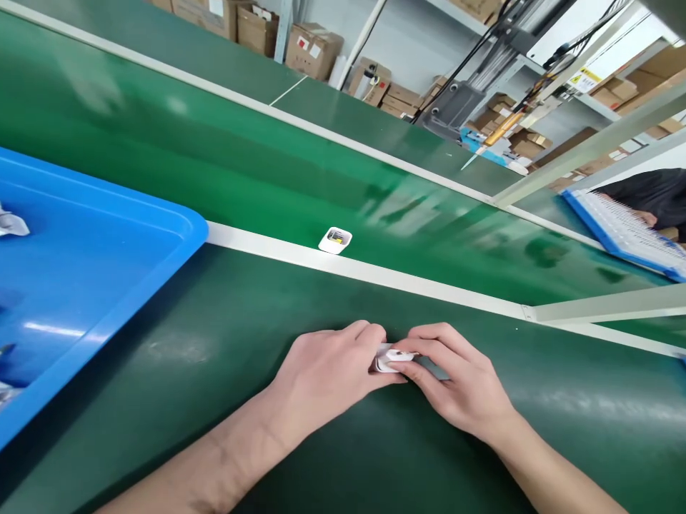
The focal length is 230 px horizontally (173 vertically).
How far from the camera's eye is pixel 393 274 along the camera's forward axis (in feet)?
1.193

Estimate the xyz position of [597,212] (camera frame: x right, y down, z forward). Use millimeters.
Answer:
(989, -228, 871)

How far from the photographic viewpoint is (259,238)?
0.321 metres

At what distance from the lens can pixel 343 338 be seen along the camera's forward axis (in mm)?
220

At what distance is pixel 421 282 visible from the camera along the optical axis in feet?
1.226

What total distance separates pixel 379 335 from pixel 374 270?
0.479ft

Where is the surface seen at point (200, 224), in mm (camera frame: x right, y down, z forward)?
(-156, -48, 260)

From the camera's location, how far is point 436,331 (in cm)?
23.6

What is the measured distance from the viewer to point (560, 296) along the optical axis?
4.992 ft

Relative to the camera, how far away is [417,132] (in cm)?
90.0

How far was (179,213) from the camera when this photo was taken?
0.258 meters

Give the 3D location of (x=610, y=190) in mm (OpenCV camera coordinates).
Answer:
(1418, -469, 1182)

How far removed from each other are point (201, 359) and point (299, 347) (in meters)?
0.093

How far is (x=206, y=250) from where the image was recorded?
0.291 meters
